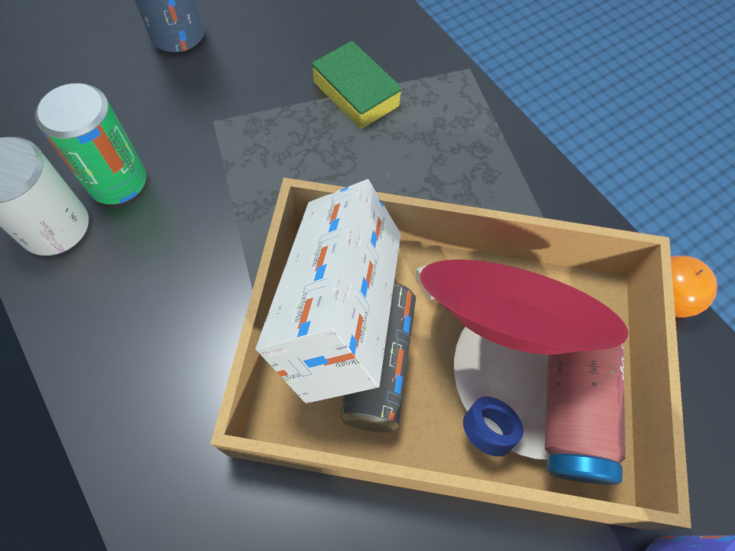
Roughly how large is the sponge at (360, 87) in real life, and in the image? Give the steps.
Real size ≈ 10.4 cm
Opposite edges: (326, 54), (386, 113)
Size in the image = √((386 - 326)² + (113 - 54)²) = 84 px
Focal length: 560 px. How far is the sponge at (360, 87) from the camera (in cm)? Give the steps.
Distance from the camera = focal length × real size / size in the image = 560 × 10.4 / 84 = 69.3 cm
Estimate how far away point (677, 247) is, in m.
1.70
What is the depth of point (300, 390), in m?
0.45
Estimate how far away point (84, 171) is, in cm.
56.6
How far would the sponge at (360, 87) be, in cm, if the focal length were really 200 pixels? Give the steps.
Distance from the camera = focal length × real size / size in the image = 200 × 10.4 / 84 = 24.8 cm
